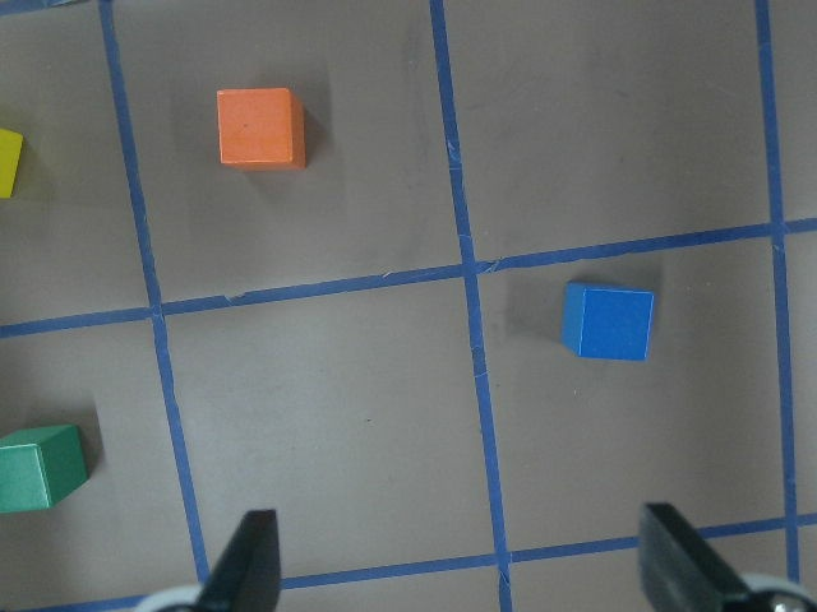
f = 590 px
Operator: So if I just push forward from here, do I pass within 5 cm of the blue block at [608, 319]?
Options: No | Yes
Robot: No
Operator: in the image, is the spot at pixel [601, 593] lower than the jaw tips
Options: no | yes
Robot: yes
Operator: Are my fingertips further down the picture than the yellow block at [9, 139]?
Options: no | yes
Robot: yes
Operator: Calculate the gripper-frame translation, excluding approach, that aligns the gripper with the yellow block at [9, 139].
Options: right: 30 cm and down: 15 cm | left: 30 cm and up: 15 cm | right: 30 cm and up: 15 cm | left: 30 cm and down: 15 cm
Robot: left: 30 cm and up: 15 cm
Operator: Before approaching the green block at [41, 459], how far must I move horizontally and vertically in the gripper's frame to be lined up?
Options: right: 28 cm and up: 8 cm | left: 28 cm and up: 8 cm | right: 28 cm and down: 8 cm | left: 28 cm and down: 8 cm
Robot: left: 28 cm and down: 8 cm
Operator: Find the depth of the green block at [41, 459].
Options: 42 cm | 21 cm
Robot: 42 cm
